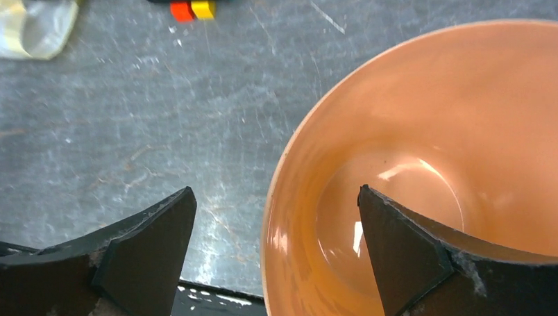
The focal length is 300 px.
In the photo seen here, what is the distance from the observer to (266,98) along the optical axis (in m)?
0.42

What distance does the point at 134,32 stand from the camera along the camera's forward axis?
1.506ft

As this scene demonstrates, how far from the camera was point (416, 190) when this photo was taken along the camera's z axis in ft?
1.23

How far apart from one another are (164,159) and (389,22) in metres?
0.37

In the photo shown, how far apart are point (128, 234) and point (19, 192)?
49.3cm

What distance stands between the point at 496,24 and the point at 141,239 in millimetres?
174

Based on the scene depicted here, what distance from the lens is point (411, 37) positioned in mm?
407

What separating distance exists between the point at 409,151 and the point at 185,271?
327mm

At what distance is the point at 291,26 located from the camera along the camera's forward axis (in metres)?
0.43

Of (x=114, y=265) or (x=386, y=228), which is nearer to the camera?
(x=114, y=265)

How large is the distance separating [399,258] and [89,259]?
0.301 feet

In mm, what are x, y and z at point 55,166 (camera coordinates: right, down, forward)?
(-331, 12, 442)

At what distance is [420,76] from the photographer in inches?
7.22

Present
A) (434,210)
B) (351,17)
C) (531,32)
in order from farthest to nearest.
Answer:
(351,17) → (434,210) → (531,32)

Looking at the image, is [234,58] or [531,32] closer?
[531,32]

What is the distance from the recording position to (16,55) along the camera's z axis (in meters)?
0.44

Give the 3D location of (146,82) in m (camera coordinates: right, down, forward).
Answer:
(-0.196, -0.112, 0.444)

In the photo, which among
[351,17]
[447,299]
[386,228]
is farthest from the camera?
[351,17]

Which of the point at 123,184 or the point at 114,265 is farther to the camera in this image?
the point at 123,184

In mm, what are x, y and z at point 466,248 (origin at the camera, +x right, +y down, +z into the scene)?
(48, 23, 76)

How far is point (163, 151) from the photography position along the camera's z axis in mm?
425

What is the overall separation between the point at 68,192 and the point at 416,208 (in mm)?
482

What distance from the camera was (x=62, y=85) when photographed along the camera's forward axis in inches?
18.15
